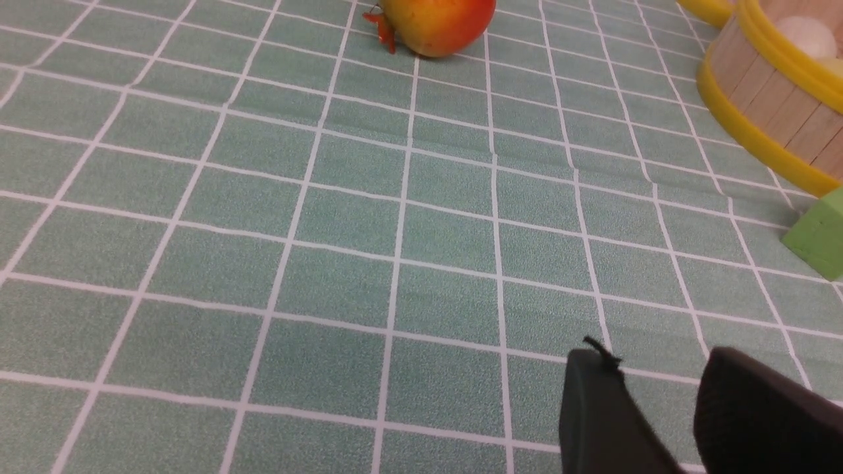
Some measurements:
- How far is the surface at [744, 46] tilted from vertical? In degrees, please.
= 3
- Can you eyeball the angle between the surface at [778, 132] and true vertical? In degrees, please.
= 1
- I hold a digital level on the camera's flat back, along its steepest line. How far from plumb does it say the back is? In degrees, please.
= 46
